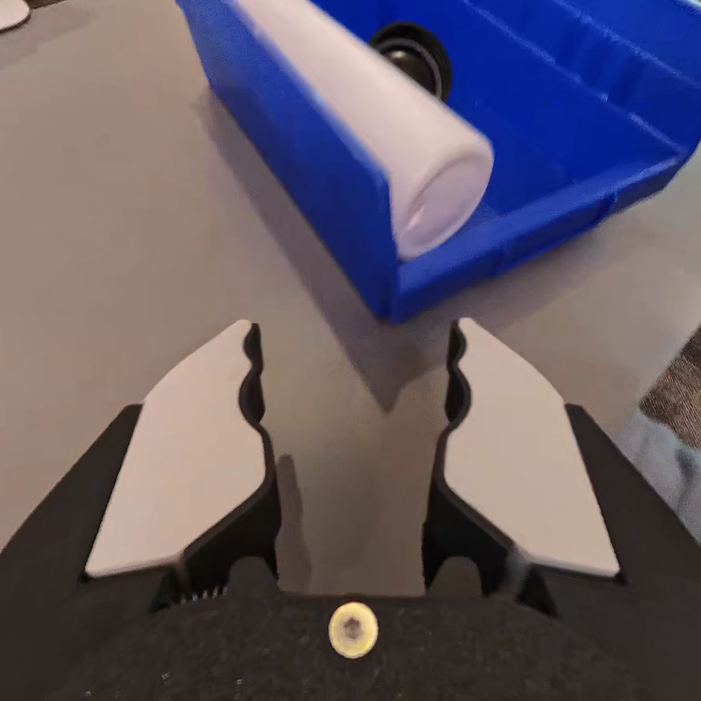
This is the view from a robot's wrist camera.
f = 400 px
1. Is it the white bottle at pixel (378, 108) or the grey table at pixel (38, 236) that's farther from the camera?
It's the grey table.
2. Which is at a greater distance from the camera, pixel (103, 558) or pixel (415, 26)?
I'd go with pixel (415, 26).
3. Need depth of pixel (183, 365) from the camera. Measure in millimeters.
Somewhere near 103 mm.
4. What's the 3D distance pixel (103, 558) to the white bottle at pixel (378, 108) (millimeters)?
roughly 204 mm
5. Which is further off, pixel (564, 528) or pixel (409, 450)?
Pixel (409, 450) is further away.
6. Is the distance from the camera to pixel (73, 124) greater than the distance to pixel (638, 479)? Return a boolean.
true
